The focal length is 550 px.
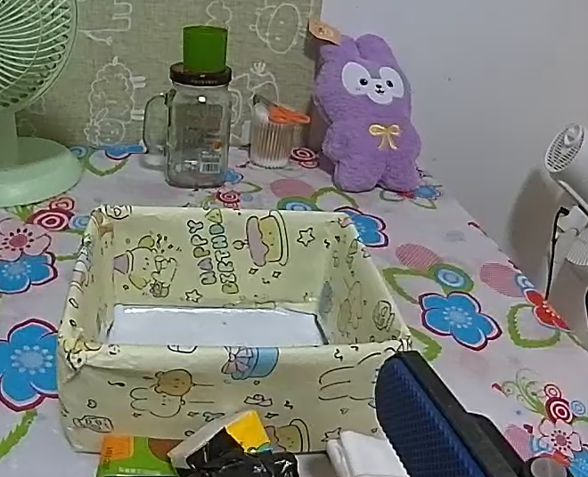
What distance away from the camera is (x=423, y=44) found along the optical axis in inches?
31.06

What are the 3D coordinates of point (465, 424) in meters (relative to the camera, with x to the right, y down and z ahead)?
(0.032, 0.033, 0.092)

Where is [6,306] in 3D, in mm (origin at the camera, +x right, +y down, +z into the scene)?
(-235, 61, 410)

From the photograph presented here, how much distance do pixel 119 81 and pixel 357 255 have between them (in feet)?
1.541

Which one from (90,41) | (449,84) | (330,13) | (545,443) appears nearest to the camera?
(545,443)

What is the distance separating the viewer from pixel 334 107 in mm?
698

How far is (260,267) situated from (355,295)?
8.6 cm

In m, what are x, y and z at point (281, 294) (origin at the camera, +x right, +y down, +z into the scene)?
(-0.009, 0.045, 0.443)

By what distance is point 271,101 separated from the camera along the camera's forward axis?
76.9cm

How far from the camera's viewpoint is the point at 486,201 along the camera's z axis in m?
0.976

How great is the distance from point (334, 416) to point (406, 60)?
2.026ft

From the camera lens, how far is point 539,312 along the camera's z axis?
519mm

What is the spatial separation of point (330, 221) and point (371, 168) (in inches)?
11.07

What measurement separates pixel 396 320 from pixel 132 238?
0.202 metres

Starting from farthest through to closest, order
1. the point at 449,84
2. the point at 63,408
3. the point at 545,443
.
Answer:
the point at 449,84
the point at 545,443
the point at 63,408

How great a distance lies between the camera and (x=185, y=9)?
67.1 cm

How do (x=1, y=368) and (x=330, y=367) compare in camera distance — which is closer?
(x=330, y=367)

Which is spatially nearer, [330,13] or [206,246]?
[206,246]

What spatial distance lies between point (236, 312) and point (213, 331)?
0.093ft

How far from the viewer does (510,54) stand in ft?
2.756

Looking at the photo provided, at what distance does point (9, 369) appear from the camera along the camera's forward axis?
0.352 meters

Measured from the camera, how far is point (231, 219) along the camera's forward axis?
408mm

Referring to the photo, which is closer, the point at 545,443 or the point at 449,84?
the point at 545,443
